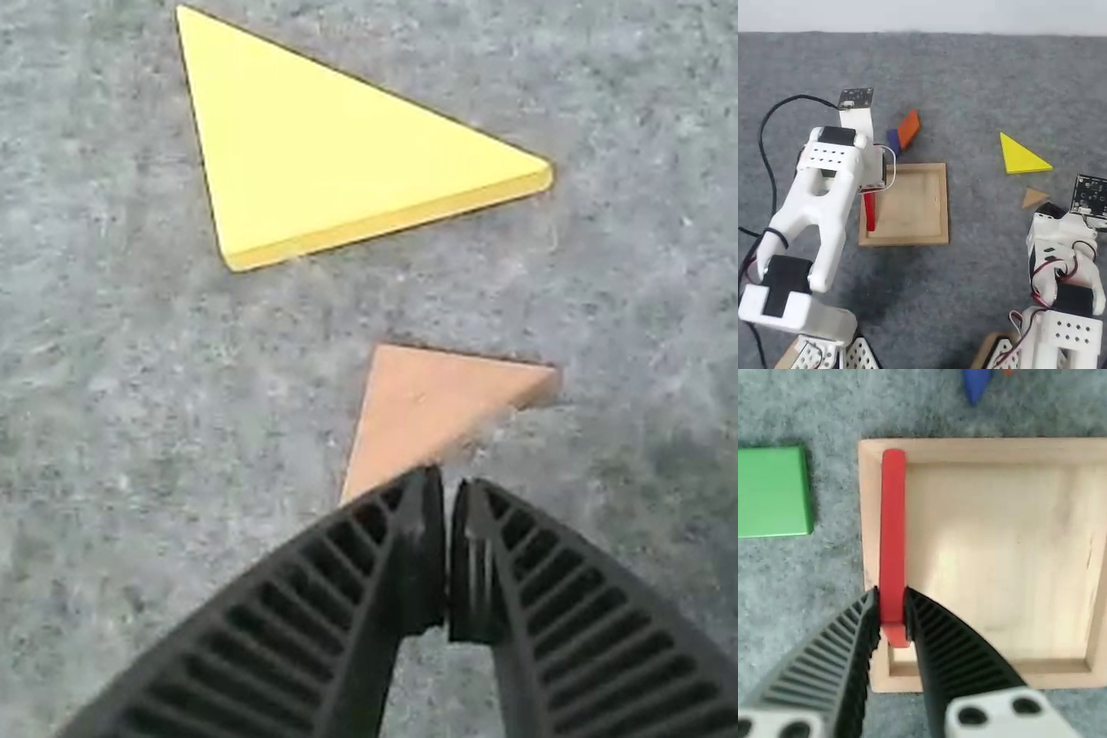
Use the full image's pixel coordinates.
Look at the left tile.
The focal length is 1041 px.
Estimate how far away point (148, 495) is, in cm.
19.7
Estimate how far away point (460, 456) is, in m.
0.196
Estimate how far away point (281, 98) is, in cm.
23.0
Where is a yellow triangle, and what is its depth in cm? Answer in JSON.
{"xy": [329, 141], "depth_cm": 22.3}
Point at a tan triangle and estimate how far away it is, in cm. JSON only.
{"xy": [435, 412], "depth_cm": 19.7}
